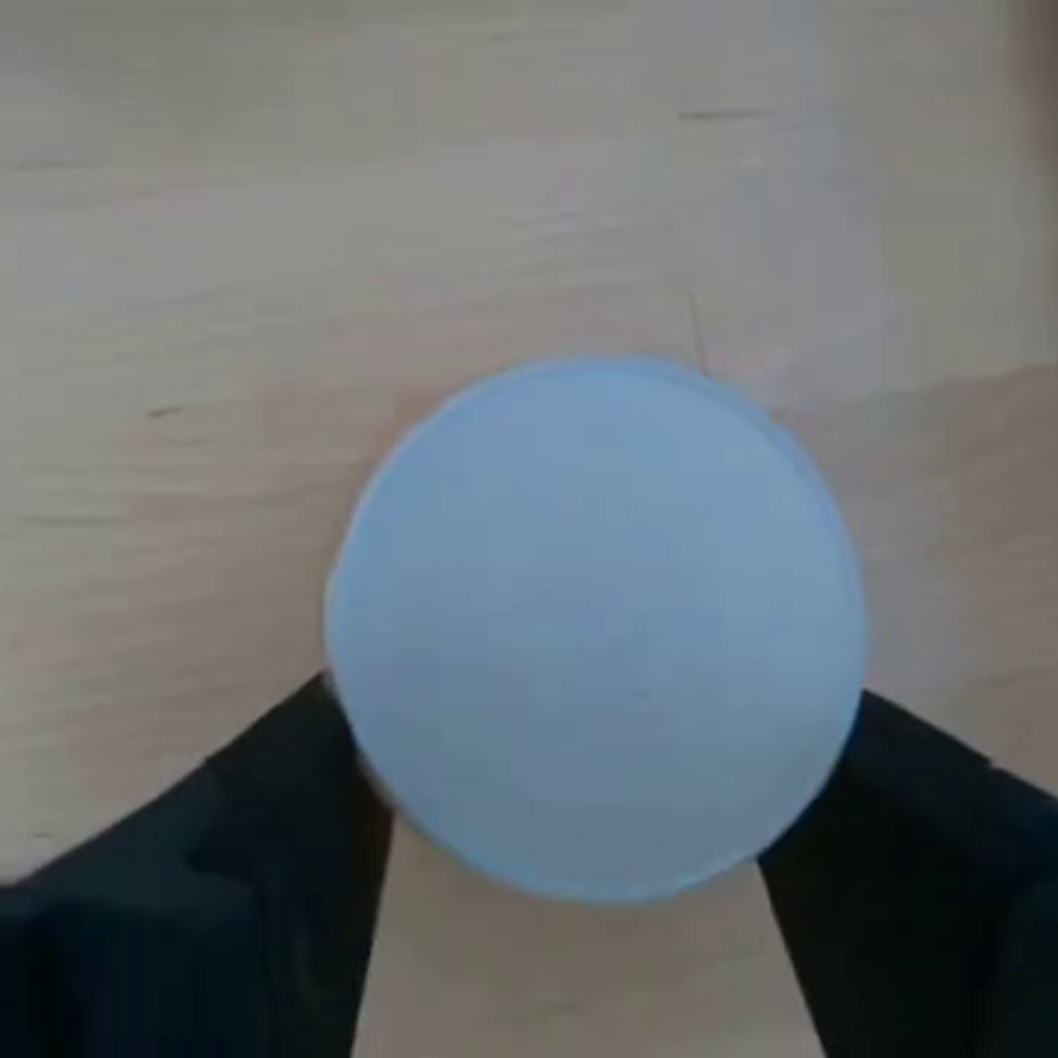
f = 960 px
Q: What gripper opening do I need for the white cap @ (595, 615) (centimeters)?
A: Best guess: 4.2 centimeters.
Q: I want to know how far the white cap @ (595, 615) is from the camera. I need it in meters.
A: About 0.075 meters from the camera.
